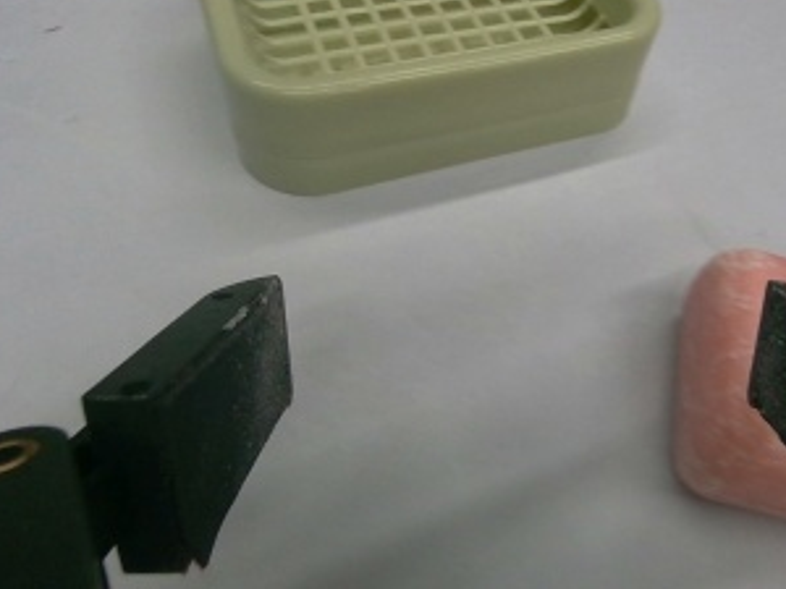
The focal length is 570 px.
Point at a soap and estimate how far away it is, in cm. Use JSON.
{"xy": [729, 380], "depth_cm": 11.1}
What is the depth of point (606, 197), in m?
0.165
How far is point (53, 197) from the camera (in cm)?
14.5
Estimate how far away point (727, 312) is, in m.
0.118
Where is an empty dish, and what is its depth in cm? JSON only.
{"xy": [433, 79], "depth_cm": 13.8}
